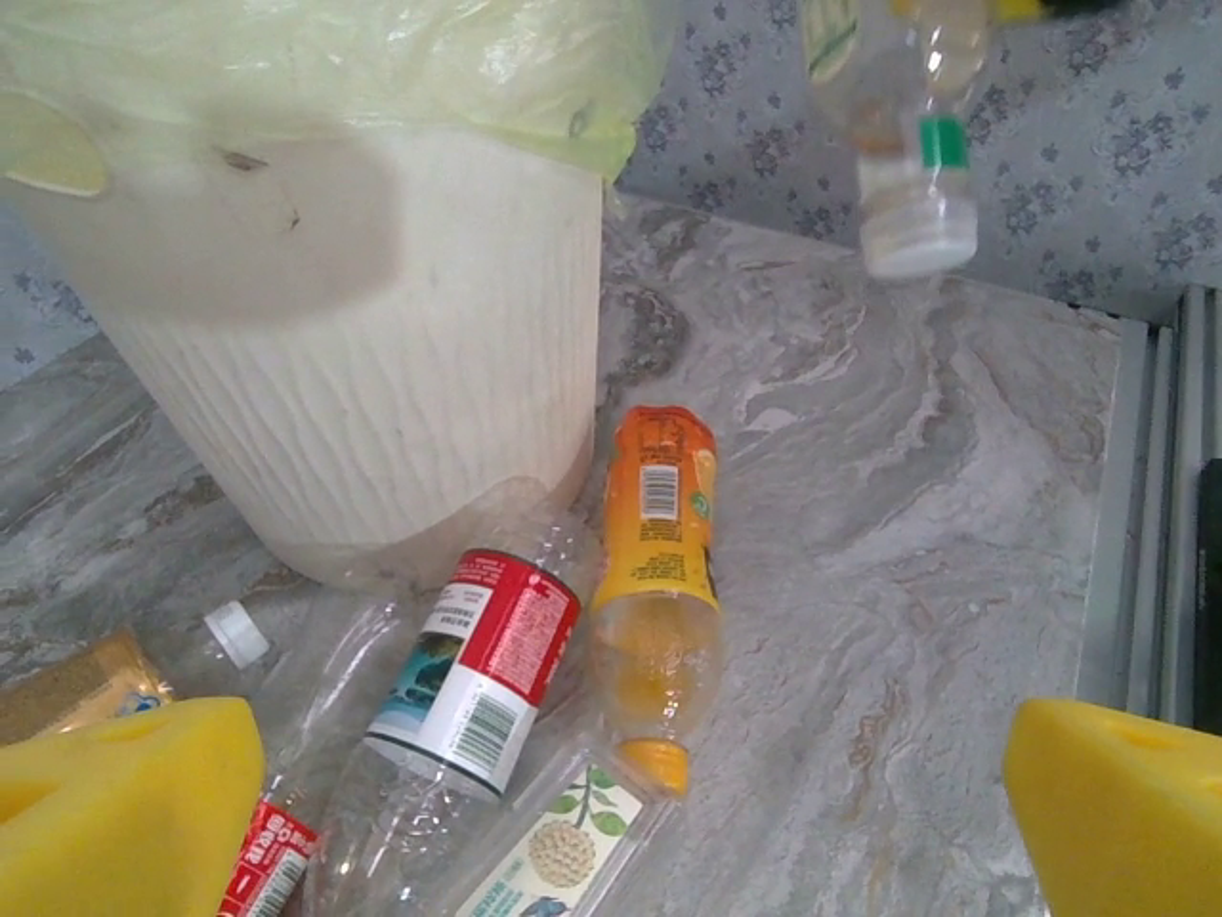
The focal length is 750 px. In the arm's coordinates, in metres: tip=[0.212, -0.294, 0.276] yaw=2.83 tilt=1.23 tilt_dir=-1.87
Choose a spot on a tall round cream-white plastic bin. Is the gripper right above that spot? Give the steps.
Tall round cream-white plastic bin: at (358, 316)
Going straight down, the gripper lands: below the picture
Error right in the picture ≈ -0.097 m
Error up in the picture ≈ 0.182 m
Picture right, in the arm's axes = (cos(yaw), sin(yaw)) = (cos(2.83), sin(2.83)) = (-0.952, 0.307)
Picture up, in the arm's axes = (-sin(yaw), cos(yaw)) = (-0.307, -0.952)
Move = error right × picture right + error up × picture up = -0.097 × (-0.952, 0.307) + 0.182 × (-0.307, -0.952) = (0.036, -0.203) m
Target = tip + move = (0.212, -0.294) + (0.036, -0.203) = (0.248, -0.497) m
Distance to move = √(0.036² + (-0.203)²) = 0.206 m
Lined up (within 0.02 m)? 0.206 ≥ 0.02, so no
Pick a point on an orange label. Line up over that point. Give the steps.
Orange label: at (663, 467)
Going straight down, the gripper lands: below the picture
Error right in the picture ≈ 0.012 m
Error up in the picture ≈ 0.232 m
Picture right, in the arm's axes = (cos(yaw), sin(yaw)) = (cos(2.83), sin(2.83)) = (-0.952, 0.307)
Picture up, in the arm's axes = (-sin(yaw), cos(yaw)) = (-0.307, -0.952)
Move = error right × picture right + error up × picture up = 0.012 × (-0.952, 0.307) + 0.232 × (-0.307, -0.952) = (-0.083, -0.217) m
Target = tip + move = (0.212, -0.294) + (-0.083, -0.217) = (0.129, -0.511) m
Distance to move = √((-0.083)² + (-0.217)²) = 0.232 m
Lined up before the move (within 0.02 m)? 0.232 ≥ 0.02, so no
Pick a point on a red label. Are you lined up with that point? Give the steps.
Red label: at (516, 644)
Going straight down, the gripper lands: below the picture
Error right in the picture ≈ -0.053 m
Error up in the picture ≈ 0.128 m
Picture right, in the arm's axes = (cos(yaw), sin(yaw)) = (cos(2.83), sin(2.83)) = (-0.952, 0.307)
Picture up, in the arm's axes = (-sin(yaw), cos(yaw)) = (-0.307, -0.952)
Move = error right × picture right + error up × picture up = -0.053 × (-0.952, 0.307) + 0.128 × (-0.307, -0.952) = (0.011, -0.138) m
Target = tip + move = (0.212, -0.294) + (0.011, -0.138) = (0.223, -0.432) m
Distance to move = √(0.011² + (-0.138)²) = 0.138 m
Lined up (within 0.02 m)? 0.138 ≥ 0.02, so no
